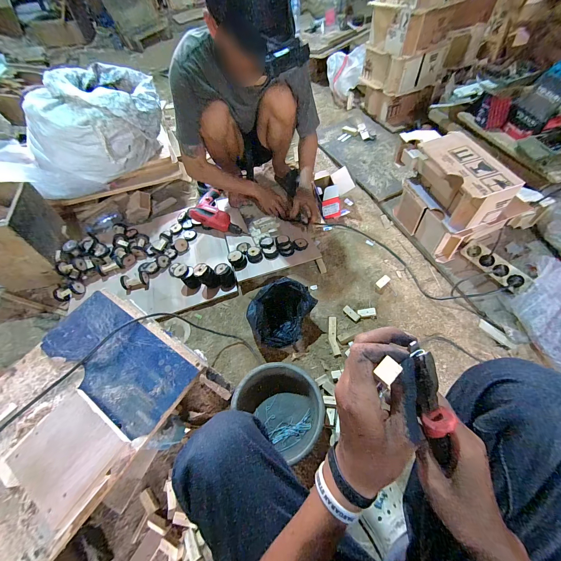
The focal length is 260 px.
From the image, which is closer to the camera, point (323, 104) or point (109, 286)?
point (109, 286)

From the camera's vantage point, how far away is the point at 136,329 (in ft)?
1.82

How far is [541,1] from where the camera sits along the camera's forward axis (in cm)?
103.1

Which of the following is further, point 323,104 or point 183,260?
point 323,104

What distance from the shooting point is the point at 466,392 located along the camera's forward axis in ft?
1.08

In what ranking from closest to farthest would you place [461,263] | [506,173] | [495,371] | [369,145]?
[495,371] < [506,173] < [461,263] < [369,145]

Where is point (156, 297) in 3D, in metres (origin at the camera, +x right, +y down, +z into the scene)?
(-0.419, 0.059, 0.888)

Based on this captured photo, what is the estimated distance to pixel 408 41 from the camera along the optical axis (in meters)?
1.00

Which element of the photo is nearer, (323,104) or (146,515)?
(146,515)

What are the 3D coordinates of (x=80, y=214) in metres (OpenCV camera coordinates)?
(-0.858, -0.281, 1.125)

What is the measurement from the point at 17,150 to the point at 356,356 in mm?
1507

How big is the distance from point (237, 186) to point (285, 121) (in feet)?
0.85

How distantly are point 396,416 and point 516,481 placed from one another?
18.4cm

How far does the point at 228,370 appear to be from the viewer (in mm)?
757

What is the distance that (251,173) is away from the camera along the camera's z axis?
1.08m

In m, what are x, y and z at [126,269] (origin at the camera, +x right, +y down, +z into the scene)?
(-0.562, -0.040, 0.957)

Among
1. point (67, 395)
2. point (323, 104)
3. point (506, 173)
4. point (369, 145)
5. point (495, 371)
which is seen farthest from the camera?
point (323, 104)

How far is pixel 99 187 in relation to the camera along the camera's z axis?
98.0cm

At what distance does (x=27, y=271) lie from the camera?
0.88 metres

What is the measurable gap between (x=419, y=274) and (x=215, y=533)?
2.697 feet

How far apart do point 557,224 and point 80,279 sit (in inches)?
60.15

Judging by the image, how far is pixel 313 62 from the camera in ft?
5.15

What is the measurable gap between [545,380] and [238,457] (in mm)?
369
